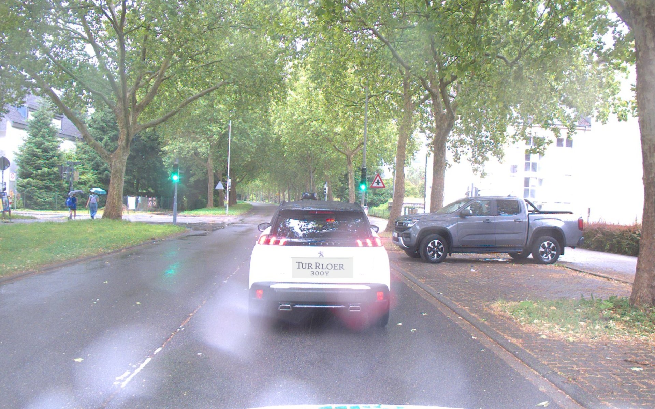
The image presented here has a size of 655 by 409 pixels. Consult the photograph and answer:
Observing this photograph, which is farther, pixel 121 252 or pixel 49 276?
pixel 121 252

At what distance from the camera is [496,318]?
24.5 feet

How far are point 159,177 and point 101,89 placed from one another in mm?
40150

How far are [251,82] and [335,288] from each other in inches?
970

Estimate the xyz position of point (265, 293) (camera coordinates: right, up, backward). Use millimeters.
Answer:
(-776, -1019, -6356)

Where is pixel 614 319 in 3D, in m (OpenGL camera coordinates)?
(3.63, -1.45, -7.08)

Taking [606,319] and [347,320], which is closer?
[347,320]

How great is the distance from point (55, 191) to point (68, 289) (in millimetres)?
44468

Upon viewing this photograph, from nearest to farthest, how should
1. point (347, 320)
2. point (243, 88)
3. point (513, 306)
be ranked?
point (347, 320) < point (513, 306) < point (243, 88)

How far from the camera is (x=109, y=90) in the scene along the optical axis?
29550mm

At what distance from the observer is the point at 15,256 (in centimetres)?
1187

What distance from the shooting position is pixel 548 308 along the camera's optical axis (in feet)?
25.5

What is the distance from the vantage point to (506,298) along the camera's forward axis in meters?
8.53

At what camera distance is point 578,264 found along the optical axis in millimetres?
14738

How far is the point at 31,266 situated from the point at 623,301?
10633mm

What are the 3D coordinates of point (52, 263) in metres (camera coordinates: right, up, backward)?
(-6.07, -1.29, -11.91)

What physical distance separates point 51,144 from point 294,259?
162ft

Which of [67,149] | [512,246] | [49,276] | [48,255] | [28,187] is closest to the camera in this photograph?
[49,276]

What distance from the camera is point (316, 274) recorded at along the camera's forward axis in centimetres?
629

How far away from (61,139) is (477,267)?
177 feet

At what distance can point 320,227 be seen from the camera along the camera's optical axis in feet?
21.0

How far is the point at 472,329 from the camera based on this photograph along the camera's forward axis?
6890 millimetres
